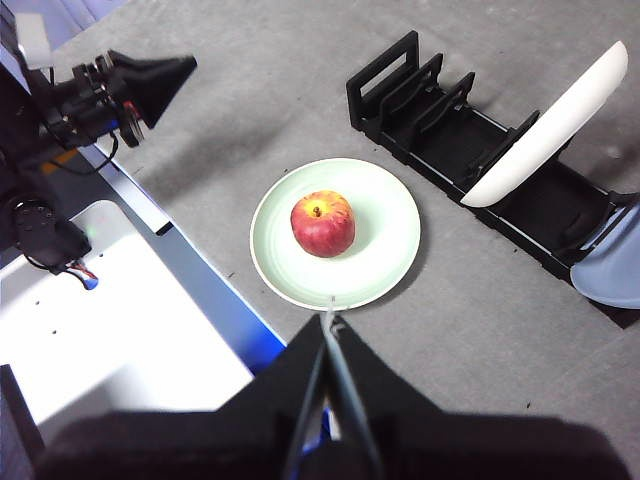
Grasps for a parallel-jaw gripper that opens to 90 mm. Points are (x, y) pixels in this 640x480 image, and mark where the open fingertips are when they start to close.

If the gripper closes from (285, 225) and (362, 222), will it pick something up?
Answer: Yes

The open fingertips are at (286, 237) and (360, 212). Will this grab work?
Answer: Yes

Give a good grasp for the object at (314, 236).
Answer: [[285, 237], [362, 215]]

